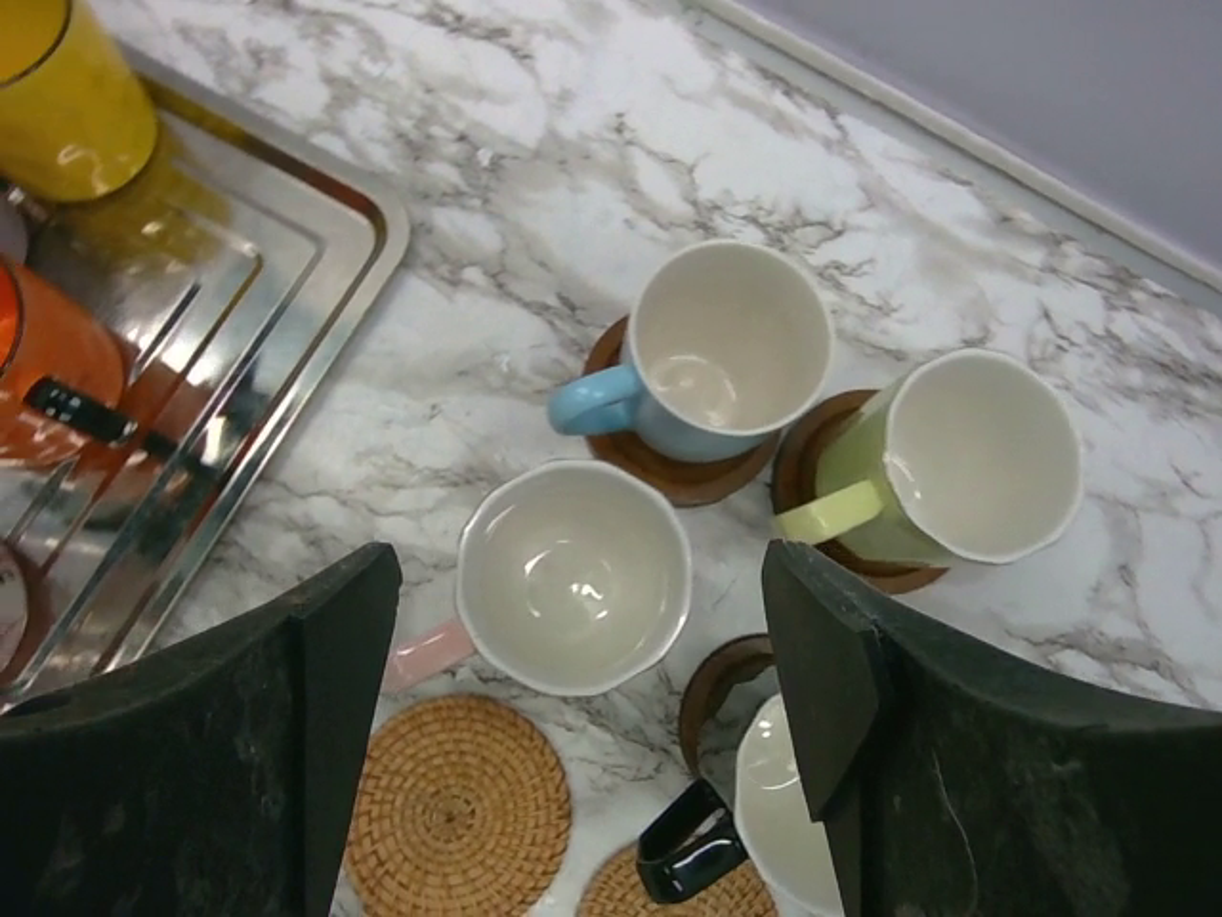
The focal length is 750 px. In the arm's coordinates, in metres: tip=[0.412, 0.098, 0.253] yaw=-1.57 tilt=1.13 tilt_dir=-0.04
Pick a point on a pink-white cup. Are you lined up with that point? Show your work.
Pink-white cup: pixel (575, 553)
Where the gripper would land if lowered straight down: (554, 603)
Gap right in the picture: about 0.008 m
Gap up in the picture: about 0.020 m
Picture right, in the arm's axes = (cos(yaw), sin(yaw)) = (cos(-1.57), sin(-1.57)) = (0.001, -1.000)
Picture up, in the arm's axes = (-sin(yaw), cos(yaw)) = (1.000, 0.001)
Move = gap right * picture right + gap up * picture up = 0.008 * (0.001, -1.000) + 0.020 * (1.000, 0.001) = (0.020, -0.008) m
New position = tip + move = (0.412, 0.098) + (0.020, -0.008) = (0.432, 0.090) m
Length of the move = sqrt(0.020^2 + (-0.008)^2) = 0.022 m
Lined up (within 0.02 m)? 0.022 >= 0.02, so no
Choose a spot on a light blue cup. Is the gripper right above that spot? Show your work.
Light blue cup: pixel (728, 339)
Where the gripper would land if lowered straight down: (554, 603)
Gap right in the picture: about 0.083 m
Gap up in the picture: about 0.127 m
Picture right, in the arm's axes = (cos(yaw), sin(yaw)) = (cos(-1.57), sin(-1.57)) = (0.001, -1.000)
Picture up, in the arm's axes = (-sin(yaw), cos(yaw)) = (1.000, 0.001)
Move = gap right * picture right + gap up * picture up = 0.083 * (0.001, -1.000) + 0.127 * (1.000, 0.001) = (0.127, -0.083) m
New position = tip + move = (0.412, 0.098) + (0.127, -0.083) = (0.539, 0.015) m
Length of the move = sqrt(0.127^2 + (-0.083)^2) = 0.152 m
Lined up (within 0.02 m)? 0.152 >= 0.02, so no
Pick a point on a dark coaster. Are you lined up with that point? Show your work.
Dark coaster: pixel (812, 434)
Where the gripper would land if lowered straight down: (554, 603)
Gap right in the picture: about 0.137 m
Gap up in the picture: about 0.092 m
Picture right, in the arm's axes = (cos(yaw), sin(yaw)) = (cos(-1.57), sin(-1.57)) = (0.001, -1.000)
Picture up, in the arm's axes = (-sin(yaw), cos(yaw)) = (1.000, 0.001)
Move = gap right * picture right + gap up * picture up = 0.137 * (0.001, -1.000) + 0.092 * (1.000, 0.001) = (0.092, -0.137) m
New position = tip + move = (0.412, 0.098) + (0.092, -0.137) = (0.504, -0.039) m
Length of the move = sqrt(0.092^2 + (-0.137)^2) = 0.165 m
Lined up (within 0.02 m)? 0.165 >= 0.02, so no
